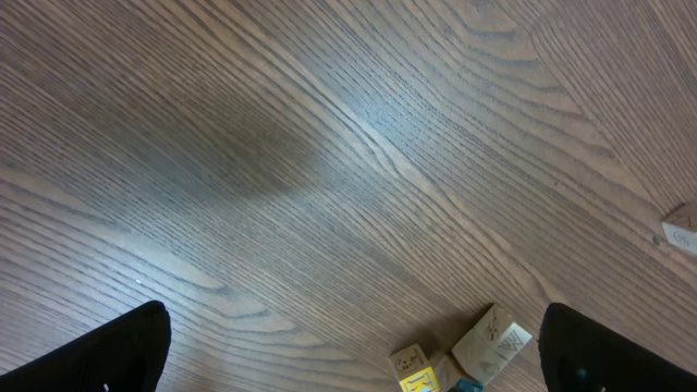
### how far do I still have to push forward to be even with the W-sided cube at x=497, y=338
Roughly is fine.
147 millimetres

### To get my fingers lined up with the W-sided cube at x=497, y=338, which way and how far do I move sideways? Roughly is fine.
right 126 millimetres

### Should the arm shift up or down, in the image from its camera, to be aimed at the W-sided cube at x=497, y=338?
down

